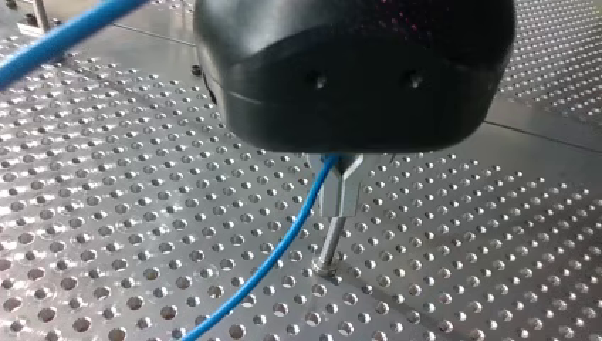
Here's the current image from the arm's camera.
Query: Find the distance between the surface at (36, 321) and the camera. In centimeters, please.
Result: About 23.0 cm from the camera.
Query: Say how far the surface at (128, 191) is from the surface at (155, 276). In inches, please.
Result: My estimate is 2.8 in.
